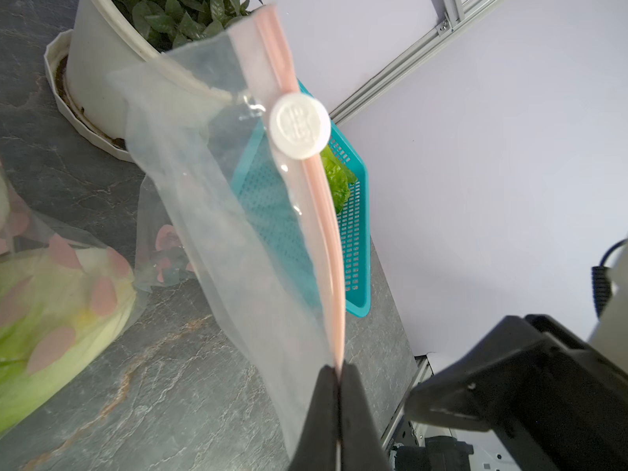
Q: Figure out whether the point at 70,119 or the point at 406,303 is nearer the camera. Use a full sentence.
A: When the point at 406,303 and the point at 70,119 are compared by distance to the camera, the closer is the point at 70,119.
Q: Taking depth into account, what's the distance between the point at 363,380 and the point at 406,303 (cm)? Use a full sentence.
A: Between the point at 363,380 and the point at 406,303, the distance is 30.9 cm.
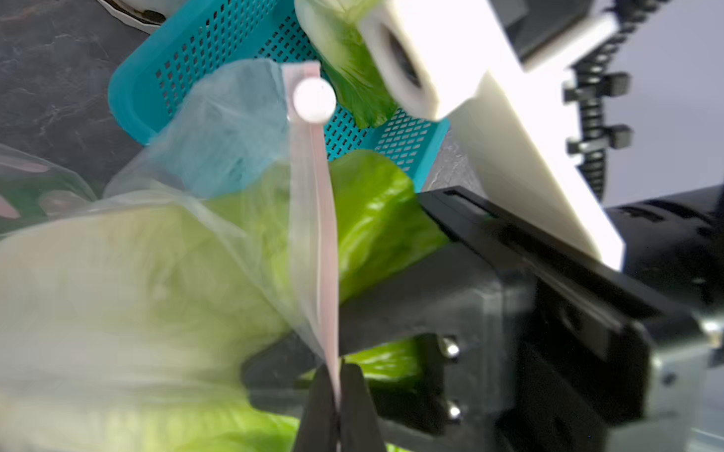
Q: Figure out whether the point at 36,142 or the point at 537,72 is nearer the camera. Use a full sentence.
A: When the point at 537,72 and the point at 36,142 are compared by distance to the camera, the closer is the point at 537,72.
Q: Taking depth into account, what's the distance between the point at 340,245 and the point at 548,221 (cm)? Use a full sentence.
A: Between the point at 340,245 and the point at 548,221, the distance is 6.1 cm.
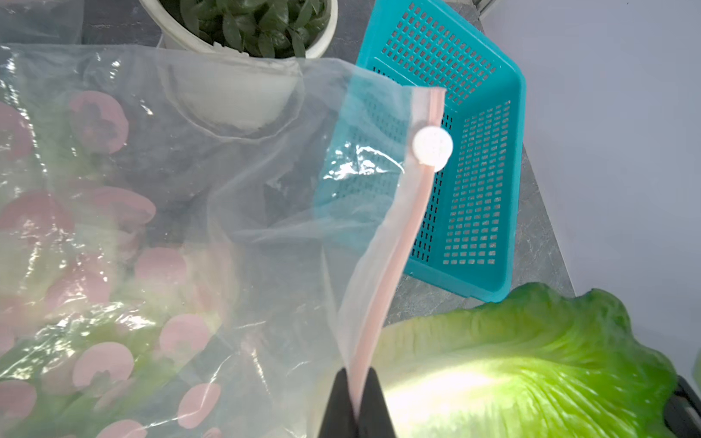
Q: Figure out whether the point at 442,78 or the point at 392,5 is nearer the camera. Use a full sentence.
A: When the point at 392,5 and the point at 442,78 are compared by distance to the camera, the closer is the point at 392,5.
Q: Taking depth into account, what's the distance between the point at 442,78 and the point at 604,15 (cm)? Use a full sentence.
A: Between the point at 442,78 and the point at 604,15, the distance is 29.8 cm.
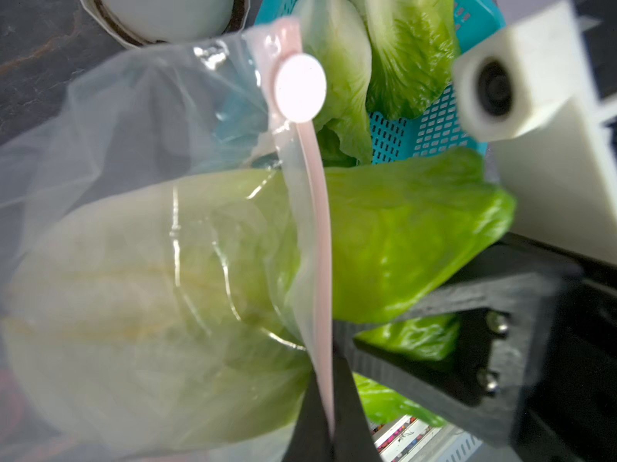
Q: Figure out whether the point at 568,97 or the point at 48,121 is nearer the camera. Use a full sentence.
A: When the point at 48,121 and the point at 568,97 are compared by distance to the camera, the closer is the point at 568,97.
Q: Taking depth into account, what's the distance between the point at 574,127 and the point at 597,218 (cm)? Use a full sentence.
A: Between the point at 574,127 and the point at 597,218, the distance is 2.9 cm.
